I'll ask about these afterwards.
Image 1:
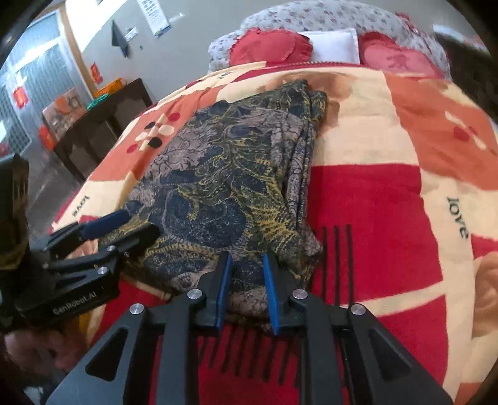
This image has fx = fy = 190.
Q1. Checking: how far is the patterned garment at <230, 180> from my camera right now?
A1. 151 millimeters

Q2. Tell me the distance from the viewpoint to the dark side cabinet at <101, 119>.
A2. 1145 millimeters

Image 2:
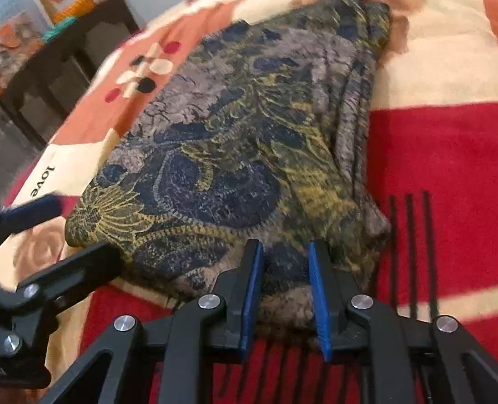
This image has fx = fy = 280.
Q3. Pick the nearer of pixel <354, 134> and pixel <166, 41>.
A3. pixel <354, 134>

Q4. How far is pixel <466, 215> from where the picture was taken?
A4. 108 millimeters

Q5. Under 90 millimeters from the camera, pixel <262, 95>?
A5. no

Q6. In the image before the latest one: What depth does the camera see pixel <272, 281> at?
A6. 87 millimeters

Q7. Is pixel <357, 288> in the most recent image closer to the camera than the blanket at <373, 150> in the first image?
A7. yes

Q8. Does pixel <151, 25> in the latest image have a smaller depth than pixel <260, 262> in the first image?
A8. no

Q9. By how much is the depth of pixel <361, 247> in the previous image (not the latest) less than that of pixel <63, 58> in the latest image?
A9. 1170 millimeters

